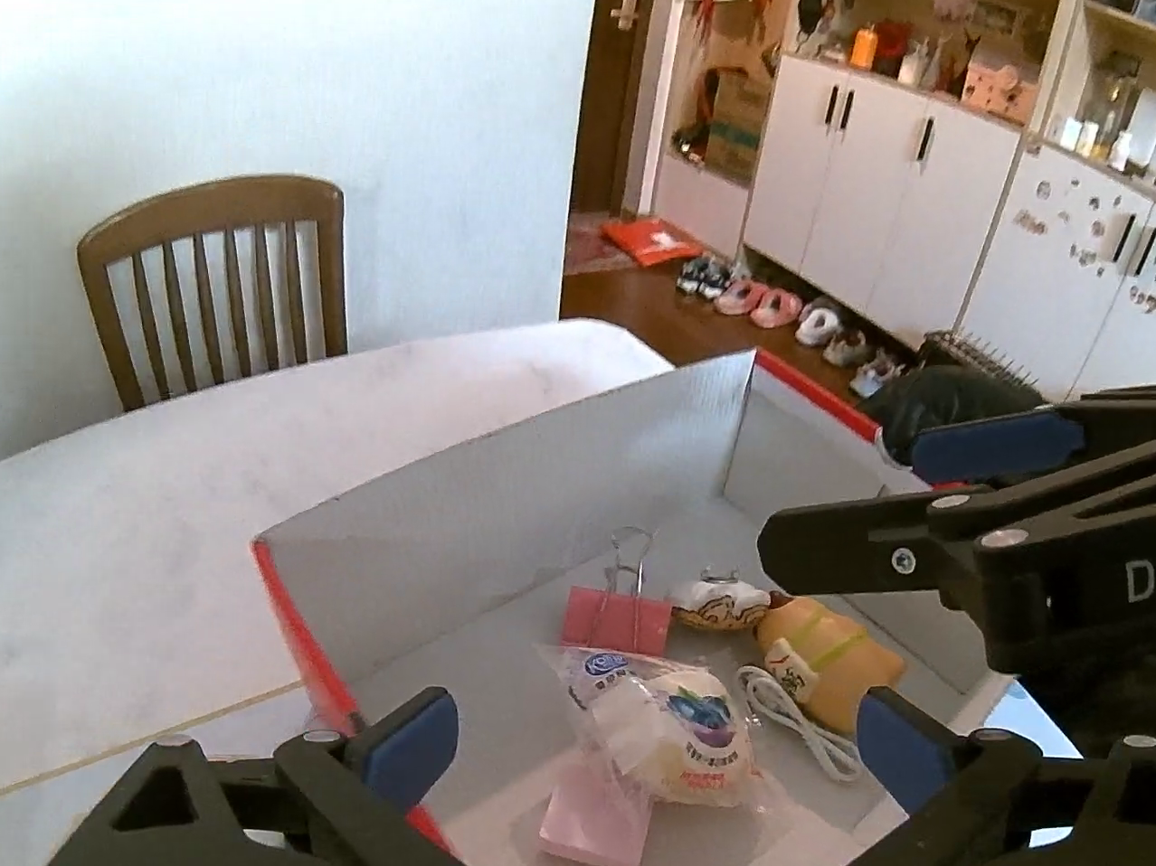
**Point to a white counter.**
(167,492)

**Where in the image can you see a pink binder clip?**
(615,616)

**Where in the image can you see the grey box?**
(523,474)

